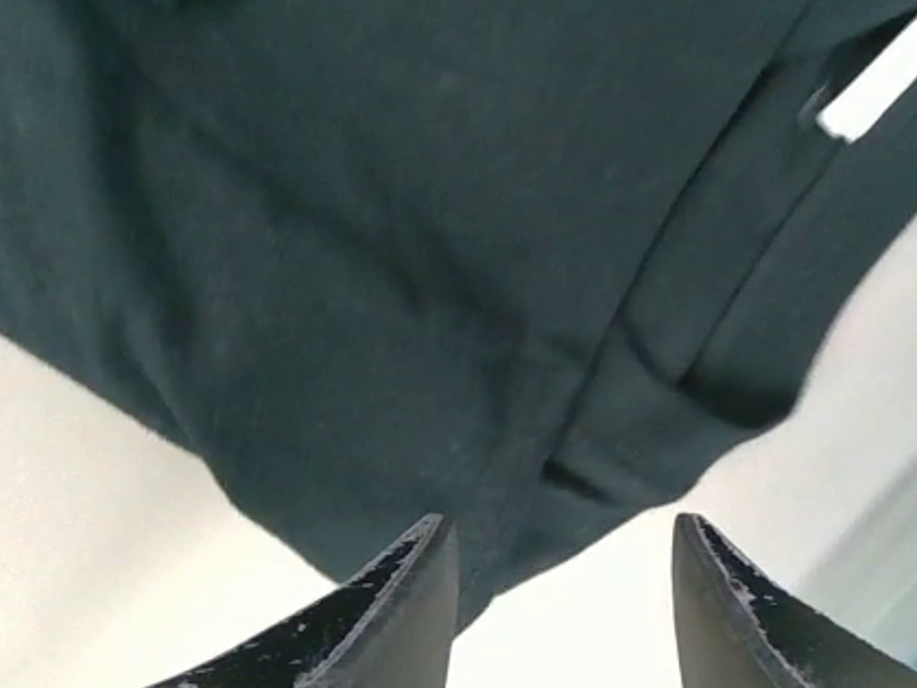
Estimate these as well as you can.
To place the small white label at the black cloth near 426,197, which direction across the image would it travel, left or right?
left
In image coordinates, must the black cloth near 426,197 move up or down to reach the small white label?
up
